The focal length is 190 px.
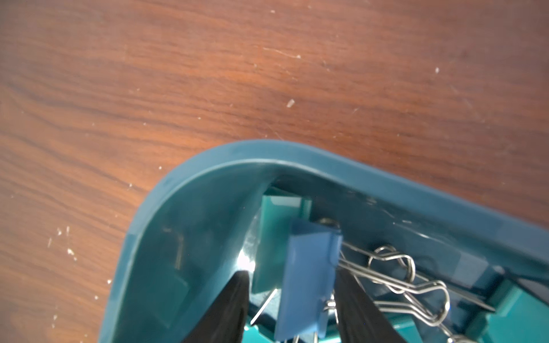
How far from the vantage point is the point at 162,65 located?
134 millimetres

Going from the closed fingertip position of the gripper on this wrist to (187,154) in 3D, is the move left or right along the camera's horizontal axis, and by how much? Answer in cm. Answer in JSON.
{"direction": "left", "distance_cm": 6.8}

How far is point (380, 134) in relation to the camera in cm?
10.5

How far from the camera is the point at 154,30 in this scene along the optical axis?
0.14 m

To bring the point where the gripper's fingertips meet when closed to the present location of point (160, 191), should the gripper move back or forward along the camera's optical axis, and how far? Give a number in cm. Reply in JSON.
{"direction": "back", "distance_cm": 3.6}

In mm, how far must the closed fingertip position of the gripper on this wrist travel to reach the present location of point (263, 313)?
42

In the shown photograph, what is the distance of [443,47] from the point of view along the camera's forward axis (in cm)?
9.8

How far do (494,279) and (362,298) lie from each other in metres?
0.08

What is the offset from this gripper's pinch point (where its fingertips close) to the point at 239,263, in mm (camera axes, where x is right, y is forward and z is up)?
(-30, 27, -3)

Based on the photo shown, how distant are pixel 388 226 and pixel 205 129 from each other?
0.403 feet

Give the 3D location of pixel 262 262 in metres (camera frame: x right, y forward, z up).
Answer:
(-0.008, 0.091, -0.040)

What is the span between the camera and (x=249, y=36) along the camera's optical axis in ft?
0.39

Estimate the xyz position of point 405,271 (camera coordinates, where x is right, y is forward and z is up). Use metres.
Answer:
(0.067, 0.102, -0.049)

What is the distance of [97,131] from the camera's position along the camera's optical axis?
149 mm

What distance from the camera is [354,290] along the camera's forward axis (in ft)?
0.25

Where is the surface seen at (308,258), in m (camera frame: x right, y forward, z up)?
(0.013, 0.083, -0.035)

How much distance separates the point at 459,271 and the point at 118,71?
9.67 inches

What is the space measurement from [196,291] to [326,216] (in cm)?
7.7

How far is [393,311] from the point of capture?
3.95 inches

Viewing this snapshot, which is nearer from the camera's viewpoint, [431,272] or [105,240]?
[431,272]

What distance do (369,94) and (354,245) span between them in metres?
0.08

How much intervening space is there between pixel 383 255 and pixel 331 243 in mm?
38

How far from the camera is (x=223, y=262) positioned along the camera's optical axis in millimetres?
114

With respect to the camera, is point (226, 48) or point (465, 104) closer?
point (465, 104)
